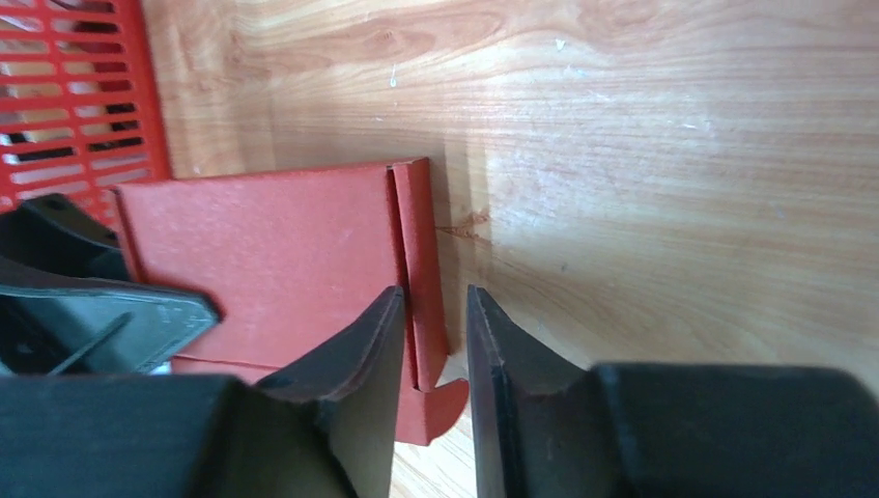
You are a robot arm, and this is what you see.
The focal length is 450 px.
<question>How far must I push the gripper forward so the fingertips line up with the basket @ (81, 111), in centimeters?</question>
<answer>Roughly 22.7 cm</answer>
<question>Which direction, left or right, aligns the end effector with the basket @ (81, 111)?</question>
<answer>Left</answer>
